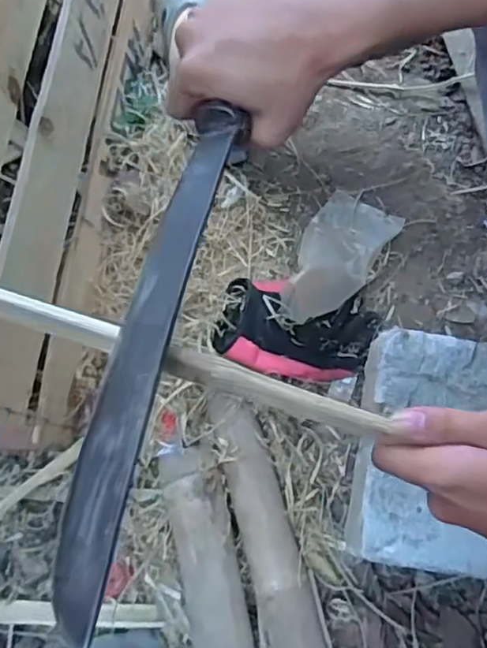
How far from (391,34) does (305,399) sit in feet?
0.754

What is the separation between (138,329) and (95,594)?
0.398 ft

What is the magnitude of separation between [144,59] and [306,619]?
2.059 feet

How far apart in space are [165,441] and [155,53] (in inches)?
18.41

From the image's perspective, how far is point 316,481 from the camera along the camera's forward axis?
620 millimetres

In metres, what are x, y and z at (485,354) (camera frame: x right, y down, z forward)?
(0.220, 0.026, 0.531)

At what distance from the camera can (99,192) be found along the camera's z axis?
0.683 metres

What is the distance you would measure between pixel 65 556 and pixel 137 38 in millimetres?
624

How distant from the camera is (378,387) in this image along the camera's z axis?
0.535 m

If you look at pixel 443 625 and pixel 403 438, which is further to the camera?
pixel 443 625

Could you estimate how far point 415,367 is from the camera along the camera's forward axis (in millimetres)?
534

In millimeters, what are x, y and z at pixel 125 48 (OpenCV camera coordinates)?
(-133, -322, 701)

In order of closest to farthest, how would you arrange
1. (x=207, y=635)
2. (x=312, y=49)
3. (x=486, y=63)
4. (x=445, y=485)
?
(x=445, y=485) → (x=312, y=49) → (x=486, y=63) → (x=207, y=635)

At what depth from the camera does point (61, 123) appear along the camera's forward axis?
55.9 cm

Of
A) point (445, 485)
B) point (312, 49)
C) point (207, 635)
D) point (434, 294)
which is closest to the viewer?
point (445, 485)

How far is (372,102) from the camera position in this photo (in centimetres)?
73.0

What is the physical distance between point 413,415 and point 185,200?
180 mm

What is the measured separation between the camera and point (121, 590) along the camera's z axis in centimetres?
64.6

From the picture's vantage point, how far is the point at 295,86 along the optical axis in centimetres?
37.0

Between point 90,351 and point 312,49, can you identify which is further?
point 90,351

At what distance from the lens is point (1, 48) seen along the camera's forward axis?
46.4 cm

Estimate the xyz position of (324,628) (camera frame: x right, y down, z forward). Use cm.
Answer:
(7.8, 26.8, 57.5)

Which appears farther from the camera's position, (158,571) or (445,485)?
(158,571)
